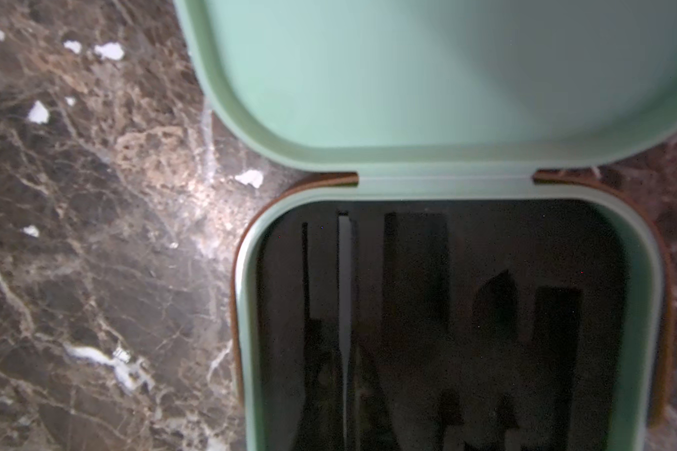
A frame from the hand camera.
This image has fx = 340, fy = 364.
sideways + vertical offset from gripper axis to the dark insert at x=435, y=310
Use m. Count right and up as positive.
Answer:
(0.029, 0.005)
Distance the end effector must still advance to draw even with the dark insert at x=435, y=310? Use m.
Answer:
0.015
